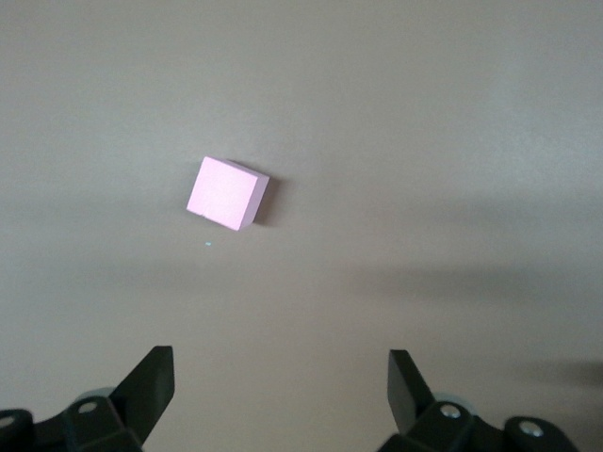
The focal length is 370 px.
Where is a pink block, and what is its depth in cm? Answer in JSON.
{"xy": [226, 194], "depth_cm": 37.7}
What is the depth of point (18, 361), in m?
0.504
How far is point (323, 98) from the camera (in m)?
0.416
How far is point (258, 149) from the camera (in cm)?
43.1
